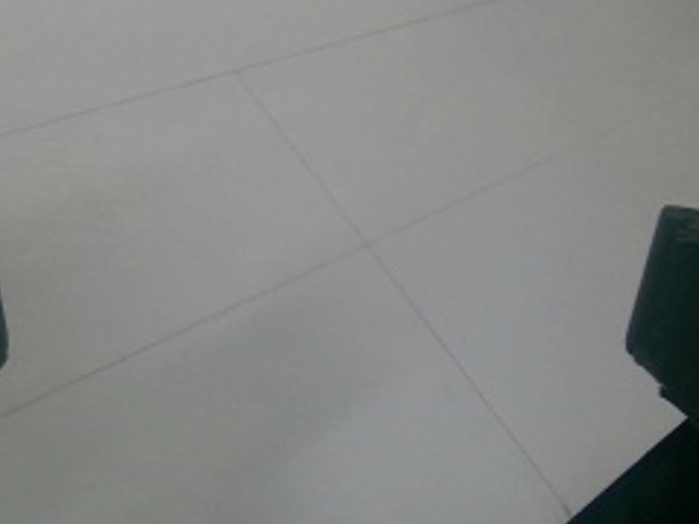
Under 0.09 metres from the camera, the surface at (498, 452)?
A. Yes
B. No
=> B
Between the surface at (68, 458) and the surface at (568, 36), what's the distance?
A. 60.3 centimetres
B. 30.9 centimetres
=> B
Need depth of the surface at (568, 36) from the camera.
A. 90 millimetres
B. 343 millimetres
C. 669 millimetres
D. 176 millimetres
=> B
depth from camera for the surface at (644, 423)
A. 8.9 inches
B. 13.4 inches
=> A
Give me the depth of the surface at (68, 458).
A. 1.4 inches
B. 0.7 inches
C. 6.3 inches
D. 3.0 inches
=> C
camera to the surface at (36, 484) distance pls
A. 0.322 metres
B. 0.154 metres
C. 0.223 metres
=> B
